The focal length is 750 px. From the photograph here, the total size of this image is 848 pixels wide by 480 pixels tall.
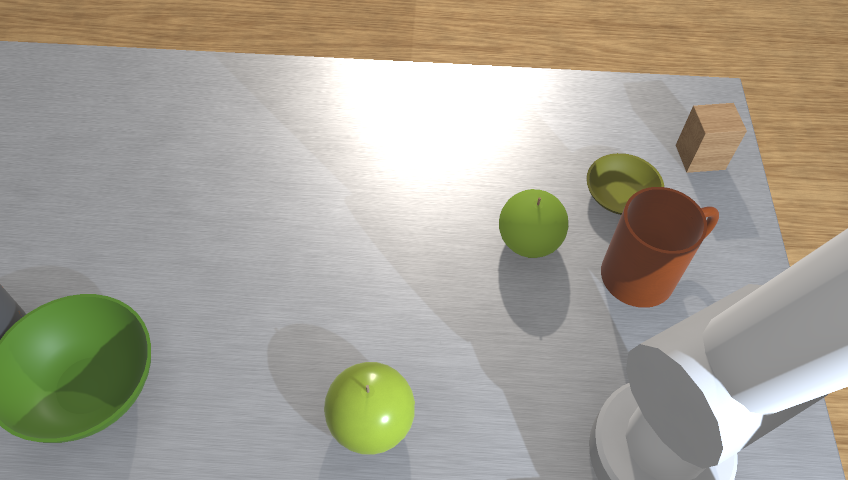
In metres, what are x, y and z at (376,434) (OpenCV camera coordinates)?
(-0.038, 0.158, 0.605)

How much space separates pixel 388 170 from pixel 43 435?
1.388 feet

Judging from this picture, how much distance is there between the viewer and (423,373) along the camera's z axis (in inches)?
27.44

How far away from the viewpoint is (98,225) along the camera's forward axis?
784mm

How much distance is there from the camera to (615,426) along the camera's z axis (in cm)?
63.6

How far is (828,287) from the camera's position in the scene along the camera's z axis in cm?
35.6

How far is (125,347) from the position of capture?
69.3cm

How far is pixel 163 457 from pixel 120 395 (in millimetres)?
73

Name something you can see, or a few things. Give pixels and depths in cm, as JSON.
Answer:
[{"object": "mug", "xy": [663, 229], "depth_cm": 74.4}]

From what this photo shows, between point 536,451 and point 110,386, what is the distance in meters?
0.389

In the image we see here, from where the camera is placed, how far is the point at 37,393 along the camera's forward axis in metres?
0.669

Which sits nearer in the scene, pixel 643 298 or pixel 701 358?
pixel 701 358

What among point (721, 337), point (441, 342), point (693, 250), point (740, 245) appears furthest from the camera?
point (740, 245)

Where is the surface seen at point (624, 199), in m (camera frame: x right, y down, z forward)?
(0.218, -0.044, 0.811)

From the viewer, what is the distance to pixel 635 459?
617 mm

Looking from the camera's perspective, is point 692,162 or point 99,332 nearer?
point 99,332

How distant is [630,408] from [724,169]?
1.113ft

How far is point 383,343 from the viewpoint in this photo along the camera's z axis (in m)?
0.714
